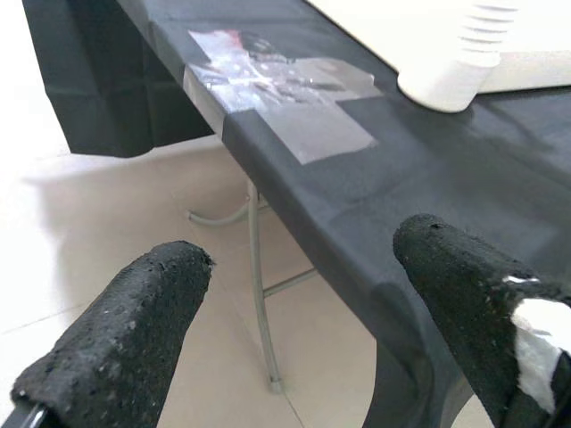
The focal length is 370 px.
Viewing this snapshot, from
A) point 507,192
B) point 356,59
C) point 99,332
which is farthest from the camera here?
point 356,59

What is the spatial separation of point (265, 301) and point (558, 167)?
736mm

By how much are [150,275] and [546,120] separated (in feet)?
0.959

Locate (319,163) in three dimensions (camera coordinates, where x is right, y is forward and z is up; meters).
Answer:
(0.014, 0.173, 0.023)

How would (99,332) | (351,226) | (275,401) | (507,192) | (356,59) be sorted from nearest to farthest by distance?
1. (99,332)
2. (351,226)
3. (507,192)
4. (356,59)
5. (275,401)

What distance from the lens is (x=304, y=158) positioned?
0.173 metres

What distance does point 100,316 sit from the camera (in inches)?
2.45

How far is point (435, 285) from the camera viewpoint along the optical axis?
0.083 metres

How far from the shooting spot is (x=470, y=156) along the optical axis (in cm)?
20.8

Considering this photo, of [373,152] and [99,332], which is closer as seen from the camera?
[99,332]

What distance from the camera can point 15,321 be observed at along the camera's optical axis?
0.750 metres

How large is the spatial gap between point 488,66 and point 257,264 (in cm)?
68.2

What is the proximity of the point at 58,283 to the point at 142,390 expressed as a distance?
0.917 metres

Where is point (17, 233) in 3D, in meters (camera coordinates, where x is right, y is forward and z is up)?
(-0.669, 0.877, -0.052)

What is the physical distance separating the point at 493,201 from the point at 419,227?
112mm

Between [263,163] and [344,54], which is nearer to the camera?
[263,163]

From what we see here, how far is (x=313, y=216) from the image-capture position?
0.494 feet

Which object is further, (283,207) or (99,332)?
(283,207)

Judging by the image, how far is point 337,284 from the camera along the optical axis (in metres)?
0.142

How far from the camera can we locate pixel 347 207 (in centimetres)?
15.6

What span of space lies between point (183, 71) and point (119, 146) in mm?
740

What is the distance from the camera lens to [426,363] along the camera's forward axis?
11.3cm

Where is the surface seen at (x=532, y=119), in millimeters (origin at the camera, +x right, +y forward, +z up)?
(172, 257, 66)
